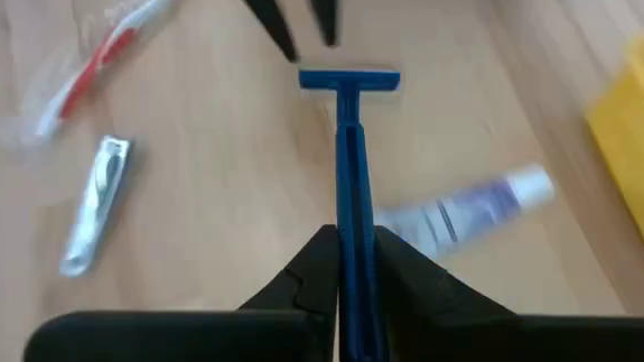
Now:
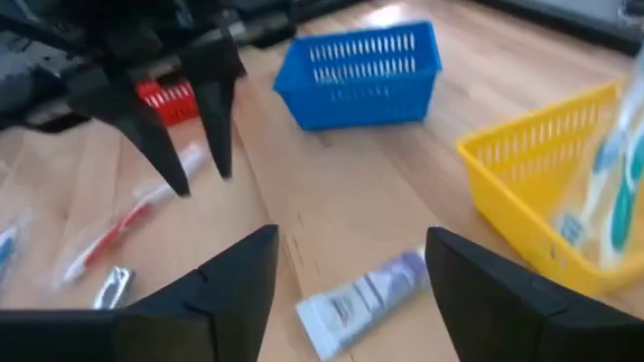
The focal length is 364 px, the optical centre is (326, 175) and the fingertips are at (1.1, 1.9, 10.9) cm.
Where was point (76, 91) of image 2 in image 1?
out of view
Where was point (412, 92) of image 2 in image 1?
out of view
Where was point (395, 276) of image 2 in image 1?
[477, 213]
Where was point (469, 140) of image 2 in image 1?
out of view
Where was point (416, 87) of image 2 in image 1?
out of view
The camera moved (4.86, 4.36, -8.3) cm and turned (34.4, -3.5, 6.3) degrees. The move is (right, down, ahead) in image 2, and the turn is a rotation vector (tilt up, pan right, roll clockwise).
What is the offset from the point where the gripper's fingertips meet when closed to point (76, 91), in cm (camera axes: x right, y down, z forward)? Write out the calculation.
Match in image 1: out of view, so can't triangulate
Estimated depth ≈ 19.6 cm
Right of the camera ≈ -13.6 cm
Down from the camera ≈ -4.6 cm
Offset = (right, down, depth) - fingertips = (-13.6, -4.6, 19.6) - (1.1, 1.9, 10.9) = (-14.7, -6.5, 8.7) cm
Between the fingers? no
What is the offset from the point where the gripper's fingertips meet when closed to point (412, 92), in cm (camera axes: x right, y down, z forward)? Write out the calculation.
Match in image 1: out of view, so can't triangulate
Estimated depth ≈ 32.2 cm
Right of the camera = (x - centre x) × depth / focal length = (412 - 326) × 32.2 / 364 = 7.6 cm
Down from the camera = (y - centre y) × depth / focal length = (92 - 175) × 32.2 / 364 = -7.3 cm
Offset = (right, down, depth) - fingertips = (7.6, -7.3, 32.2) - (1.1, 1.9, 10.9) = (6.5, -9.2, 21.3) cm
Between the fingers? no
